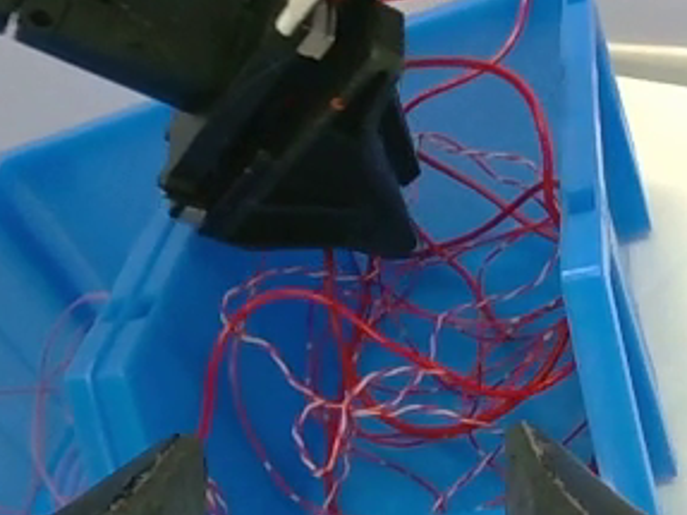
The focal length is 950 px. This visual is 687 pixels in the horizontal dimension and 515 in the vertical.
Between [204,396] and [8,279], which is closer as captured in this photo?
[204,396]

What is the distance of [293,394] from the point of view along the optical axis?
361 millimetres

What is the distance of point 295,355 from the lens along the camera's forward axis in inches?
14.56

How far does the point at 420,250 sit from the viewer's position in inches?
17.25

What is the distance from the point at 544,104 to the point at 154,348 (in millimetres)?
194

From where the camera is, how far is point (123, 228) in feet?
1.601

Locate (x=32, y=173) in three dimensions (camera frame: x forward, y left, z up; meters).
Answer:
(0.480, 0.154, 0.041)

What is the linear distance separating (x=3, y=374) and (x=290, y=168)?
0.222 m

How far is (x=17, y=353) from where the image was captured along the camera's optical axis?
0.452 meters

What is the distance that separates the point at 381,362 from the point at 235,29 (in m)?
0.184

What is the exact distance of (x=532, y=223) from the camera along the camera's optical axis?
41.7cm

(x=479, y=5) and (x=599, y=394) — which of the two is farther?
(x=479, y=5)

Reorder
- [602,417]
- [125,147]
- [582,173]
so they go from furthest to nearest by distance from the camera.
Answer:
[125,147] > [582,173] > [602,417]

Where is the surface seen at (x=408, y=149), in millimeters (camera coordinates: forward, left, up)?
(378, -26, 42)

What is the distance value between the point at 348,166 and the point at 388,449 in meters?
0.124

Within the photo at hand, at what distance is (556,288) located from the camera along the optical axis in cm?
39.6

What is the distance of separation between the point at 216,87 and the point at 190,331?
0.278 ft

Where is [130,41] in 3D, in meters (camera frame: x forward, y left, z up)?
(0.259, 0.057, 0.057)

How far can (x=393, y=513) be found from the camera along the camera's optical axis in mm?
336

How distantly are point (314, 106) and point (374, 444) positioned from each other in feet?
0.494

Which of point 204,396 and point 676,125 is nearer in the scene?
point 204,396

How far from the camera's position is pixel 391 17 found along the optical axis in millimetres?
267

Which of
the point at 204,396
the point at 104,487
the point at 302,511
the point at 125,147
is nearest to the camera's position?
the point at 104,487
